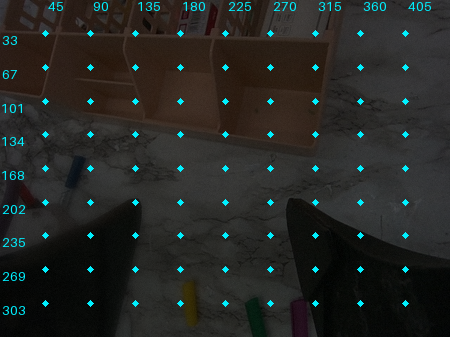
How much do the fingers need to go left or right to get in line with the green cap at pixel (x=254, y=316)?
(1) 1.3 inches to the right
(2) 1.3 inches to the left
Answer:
1
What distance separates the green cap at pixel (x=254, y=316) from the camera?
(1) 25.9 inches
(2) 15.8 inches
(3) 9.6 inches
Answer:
3
